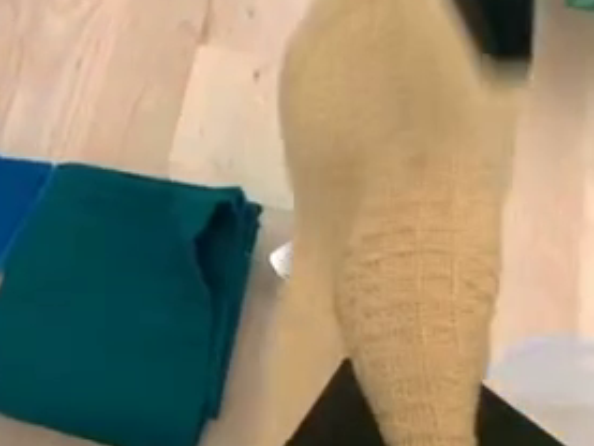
In camera coordinates, the teal cloth seen at 99,363 has a depth of 0.33 meters.
The teal cloth seen at 99,363 is roughly 0.12 meters across.
